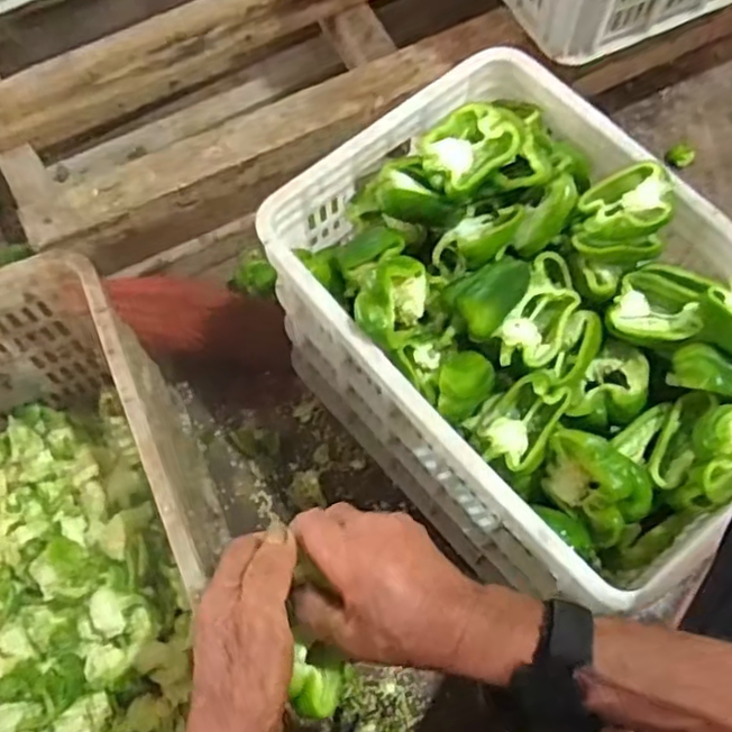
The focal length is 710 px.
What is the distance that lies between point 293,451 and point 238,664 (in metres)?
0.567

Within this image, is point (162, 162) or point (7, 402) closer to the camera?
point (7, 402)

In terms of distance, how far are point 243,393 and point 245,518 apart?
16.3cm

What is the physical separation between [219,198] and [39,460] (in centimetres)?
39.5

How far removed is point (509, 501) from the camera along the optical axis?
586 millimetres

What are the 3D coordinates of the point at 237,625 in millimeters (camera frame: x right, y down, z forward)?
(-68, 138, 355)

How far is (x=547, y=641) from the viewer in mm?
347

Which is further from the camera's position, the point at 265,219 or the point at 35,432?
the point at 35,432

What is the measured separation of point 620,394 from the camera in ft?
2.280

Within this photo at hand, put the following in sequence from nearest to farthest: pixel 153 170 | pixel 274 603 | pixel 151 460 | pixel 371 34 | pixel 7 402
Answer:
pixel 274 603, pixel 151 460, pixel 7 402, pixel 153 170, pixel 371 34

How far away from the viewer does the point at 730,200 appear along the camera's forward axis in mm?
1034

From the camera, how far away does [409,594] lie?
36.9 cm

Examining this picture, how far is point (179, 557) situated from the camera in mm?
564

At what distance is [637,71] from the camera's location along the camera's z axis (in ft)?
3.767

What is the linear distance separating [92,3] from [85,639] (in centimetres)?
100.3

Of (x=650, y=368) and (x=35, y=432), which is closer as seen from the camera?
(x=650, y=368)

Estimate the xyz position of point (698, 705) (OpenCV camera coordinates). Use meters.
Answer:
(0.159, 0.163, 0.315)

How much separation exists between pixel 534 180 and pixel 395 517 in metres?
0.429

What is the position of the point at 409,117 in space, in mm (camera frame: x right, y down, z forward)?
(45, -247, 803)

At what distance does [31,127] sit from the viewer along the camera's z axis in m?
1.011

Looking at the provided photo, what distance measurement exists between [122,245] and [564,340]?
1.800ft

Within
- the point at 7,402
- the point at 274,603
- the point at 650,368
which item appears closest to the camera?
the point at 274,603

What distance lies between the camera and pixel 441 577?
378mm
